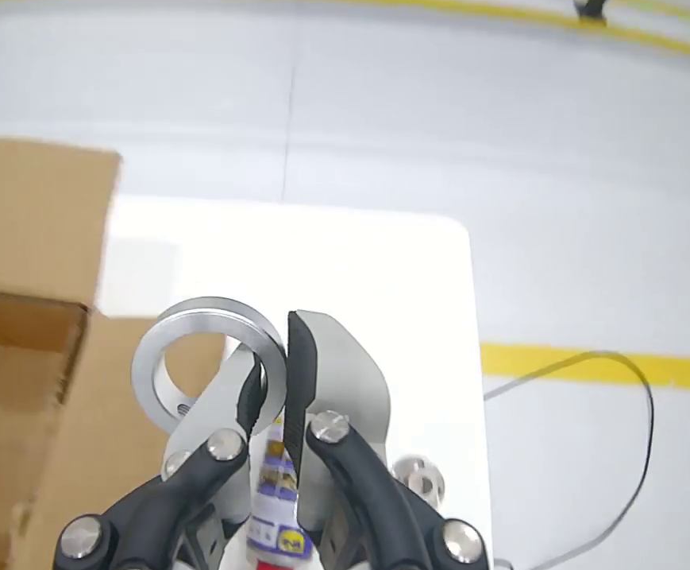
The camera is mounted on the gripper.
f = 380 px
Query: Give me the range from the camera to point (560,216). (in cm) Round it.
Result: roughly 135 cm
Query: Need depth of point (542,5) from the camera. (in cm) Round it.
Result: roughly 190 cm
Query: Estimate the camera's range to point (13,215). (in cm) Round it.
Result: roughly 27 cm
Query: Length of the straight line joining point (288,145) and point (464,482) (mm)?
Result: roughly 1222 mm
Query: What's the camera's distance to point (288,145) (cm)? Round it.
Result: roughly 137 cm
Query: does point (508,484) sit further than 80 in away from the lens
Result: nope
